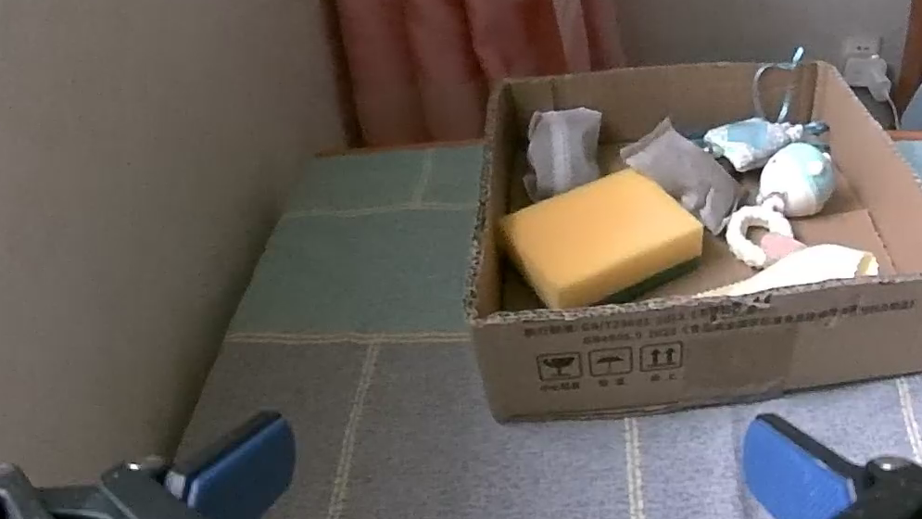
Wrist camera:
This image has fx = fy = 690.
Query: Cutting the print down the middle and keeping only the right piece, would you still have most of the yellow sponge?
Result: Yes.
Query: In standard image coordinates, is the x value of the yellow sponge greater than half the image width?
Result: Yes.
